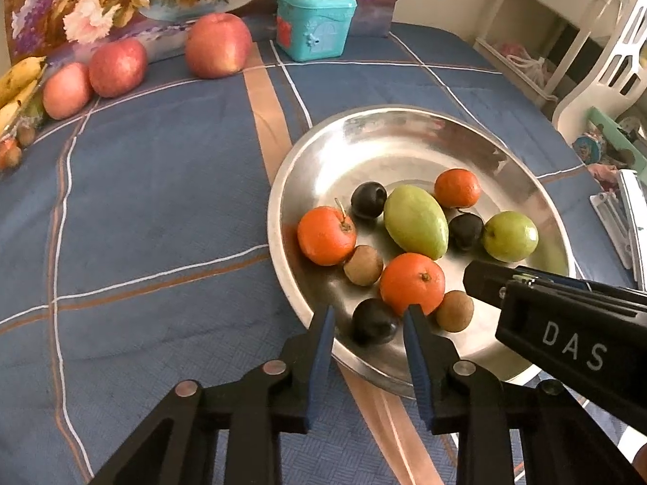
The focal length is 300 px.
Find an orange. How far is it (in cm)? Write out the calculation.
Location: (411, 282)
Endpoints: (379, 284), (445, 284)
Size in pixels = 445 − 379 = 66 px
Physical size ≈ 3.9 cm
Depth = focal length × physical size / size in pixels = 300 × 3.9 / 66 = 17.7 cm
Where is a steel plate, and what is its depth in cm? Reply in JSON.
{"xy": [312, 145], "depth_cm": 20.2}
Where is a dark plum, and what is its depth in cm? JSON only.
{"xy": [374, 327], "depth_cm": 15.5}
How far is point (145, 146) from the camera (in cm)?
20.0
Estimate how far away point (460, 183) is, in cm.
21.1
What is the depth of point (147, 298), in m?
0.149
